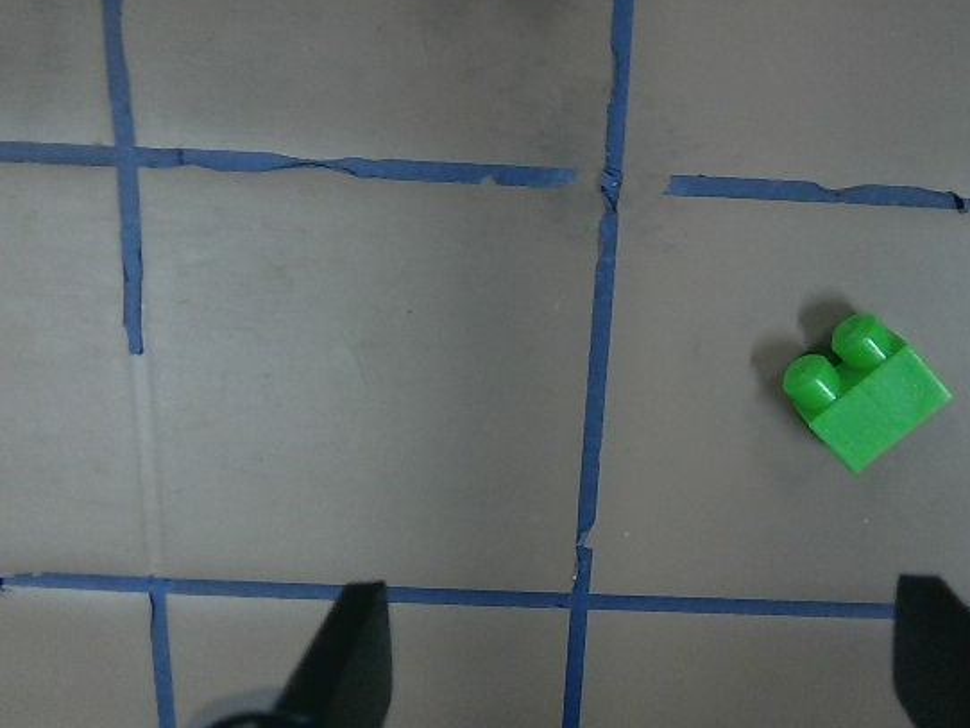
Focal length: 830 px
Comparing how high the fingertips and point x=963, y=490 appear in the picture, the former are lower.
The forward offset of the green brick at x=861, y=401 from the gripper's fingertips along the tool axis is 25cm.
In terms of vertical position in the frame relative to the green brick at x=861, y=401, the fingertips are further down.
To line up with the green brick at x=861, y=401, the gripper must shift right.
